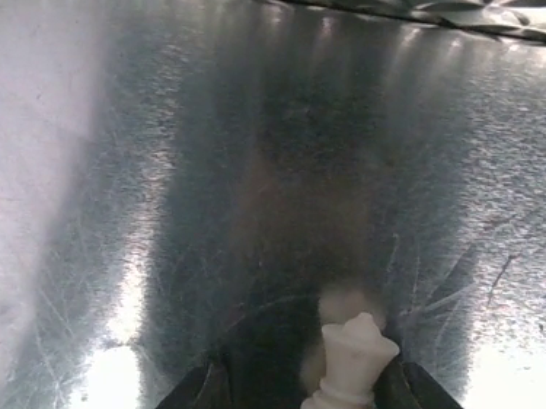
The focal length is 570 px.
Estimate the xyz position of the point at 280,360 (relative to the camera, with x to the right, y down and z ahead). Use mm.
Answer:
(1, 27, 99)

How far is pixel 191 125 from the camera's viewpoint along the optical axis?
0.10 m

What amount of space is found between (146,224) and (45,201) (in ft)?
0.06

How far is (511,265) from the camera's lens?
9.5 centimetres

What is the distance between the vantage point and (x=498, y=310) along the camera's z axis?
9.6cm

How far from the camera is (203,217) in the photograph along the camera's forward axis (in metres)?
0.10

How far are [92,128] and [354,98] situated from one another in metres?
0.04

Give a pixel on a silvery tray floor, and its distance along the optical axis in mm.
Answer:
[51,200], 98 mm

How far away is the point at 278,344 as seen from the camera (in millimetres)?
99

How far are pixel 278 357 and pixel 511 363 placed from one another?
0.133 ft

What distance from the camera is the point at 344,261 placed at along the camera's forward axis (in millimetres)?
97

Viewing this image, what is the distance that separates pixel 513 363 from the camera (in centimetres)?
9.7

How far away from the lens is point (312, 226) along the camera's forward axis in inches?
3.80

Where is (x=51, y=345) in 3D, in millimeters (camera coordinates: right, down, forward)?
(-38, 24, 101)

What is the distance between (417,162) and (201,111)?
3.7 centimetres
